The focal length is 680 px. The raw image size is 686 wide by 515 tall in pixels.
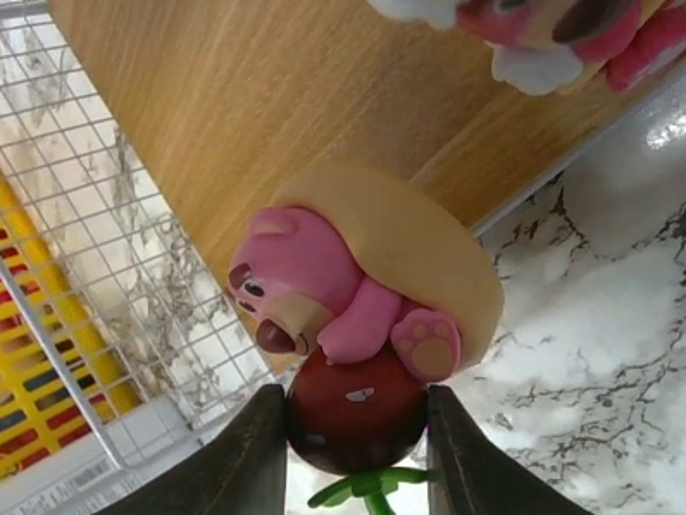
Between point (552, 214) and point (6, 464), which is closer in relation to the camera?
point (552, 214)

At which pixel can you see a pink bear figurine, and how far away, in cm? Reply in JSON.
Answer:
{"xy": [349, 295], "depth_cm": 14.3}

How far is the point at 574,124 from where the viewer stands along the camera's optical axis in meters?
0.14

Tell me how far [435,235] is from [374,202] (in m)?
0.01

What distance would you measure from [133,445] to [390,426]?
31.6cm

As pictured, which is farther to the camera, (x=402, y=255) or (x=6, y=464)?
(x=6, y=464)

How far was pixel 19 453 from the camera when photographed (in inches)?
16.86

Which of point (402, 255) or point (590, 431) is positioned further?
point (590, 431)

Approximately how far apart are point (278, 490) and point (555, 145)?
9.3 centimetres

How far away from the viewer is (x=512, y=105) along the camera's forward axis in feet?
0.49

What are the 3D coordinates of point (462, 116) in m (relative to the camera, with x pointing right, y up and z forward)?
(0.029, 0.033, 0.162)

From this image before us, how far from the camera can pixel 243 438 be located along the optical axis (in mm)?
107

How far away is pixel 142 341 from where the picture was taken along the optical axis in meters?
0.43

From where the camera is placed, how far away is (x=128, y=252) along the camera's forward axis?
0.39 meters

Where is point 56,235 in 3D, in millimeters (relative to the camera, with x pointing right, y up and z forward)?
(-193, 14, 470)

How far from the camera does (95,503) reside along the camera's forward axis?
38.4 cm

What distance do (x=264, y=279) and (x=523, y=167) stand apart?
0.06m

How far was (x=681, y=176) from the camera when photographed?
14.0 centimetres
